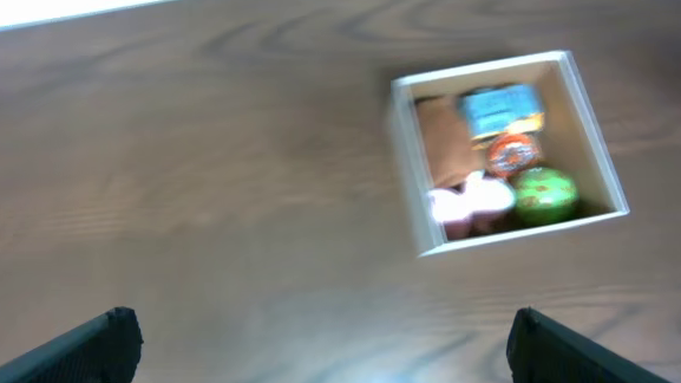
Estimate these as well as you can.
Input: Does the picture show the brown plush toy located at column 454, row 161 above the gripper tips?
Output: Yes.
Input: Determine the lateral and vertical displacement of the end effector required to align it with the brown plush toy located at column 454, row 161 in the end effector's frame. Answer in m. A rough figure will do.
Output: Right: 0.15 m; down: 0.08 m.
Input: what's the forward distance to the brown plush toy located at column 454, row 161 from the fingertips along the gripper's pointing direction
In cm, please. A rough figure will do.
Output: 32 cm.
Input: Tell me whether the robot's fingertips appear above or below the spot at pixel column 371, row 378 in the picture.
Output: Above.
